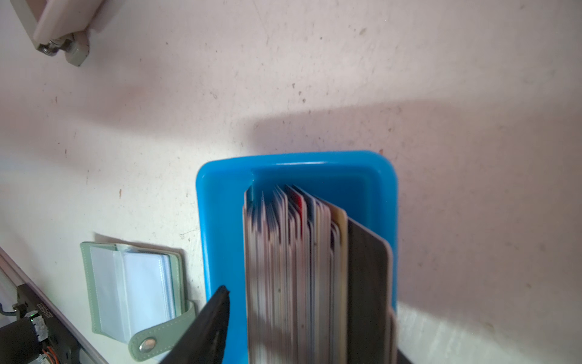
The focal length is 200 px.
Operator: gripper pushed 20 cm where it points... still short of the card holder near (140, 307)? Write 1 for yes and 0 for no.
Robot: 0
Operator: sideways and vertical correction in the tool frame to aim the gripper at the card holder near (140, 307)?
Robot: 13.4 cm to the left / 10.5 cm down
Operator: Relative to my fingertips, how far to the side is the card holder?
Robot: 13.4 cm to the left
